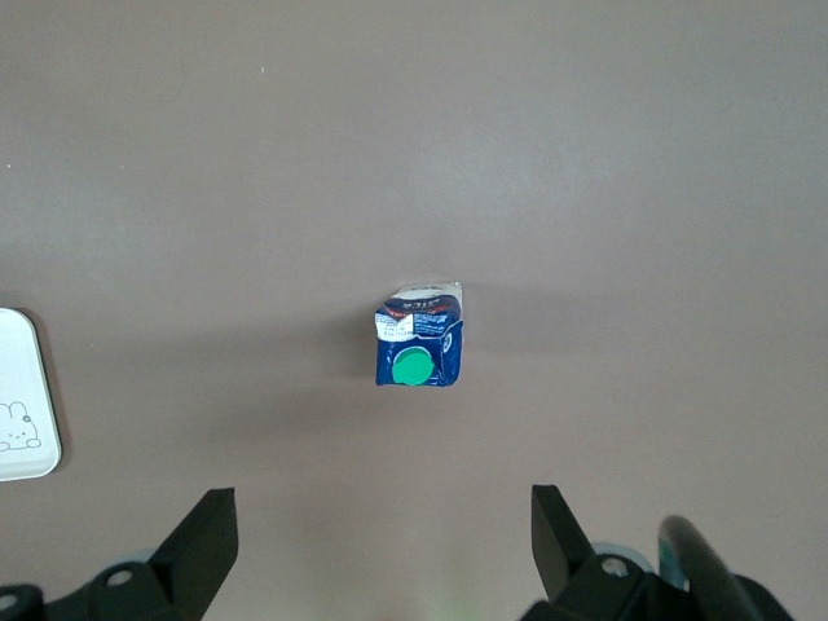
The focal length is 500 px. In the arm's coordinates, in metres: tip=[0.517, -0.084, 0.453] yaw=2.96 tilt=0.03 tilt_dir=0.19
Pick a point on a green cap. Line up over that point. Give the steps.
Green cap: pixel (412, 368)
Going straight down, the gripper lands at: (410, 345)
Error right in the image ≈ 0.001 m
Error up in the image ≈ -0.019 m
Image right, in the arm's axes = (cos(yaw), sin(yaw)) = (cos(2.96), sin(2.96)) = (-0.984, 0.181)
Image up, in the arm's axes = (-sin(yaw), cos(yaw)) = (-0.181, -0.984)
Move = error right × image right + error up × image up = 0.001 × (-0.984, 0.181) + (-0.019) × (-0.181, -0.984) = (0.002, 0.019) m
Goal = tip + move = (0.517, -0.084) + (0.002, 0.019) = (0.519, -0.065) m
Distance to move = √(0.002² + 0.019²) = 0.019 m
Lined up before the move (within 0.02 m)? 0.019 < 0.02, so yes
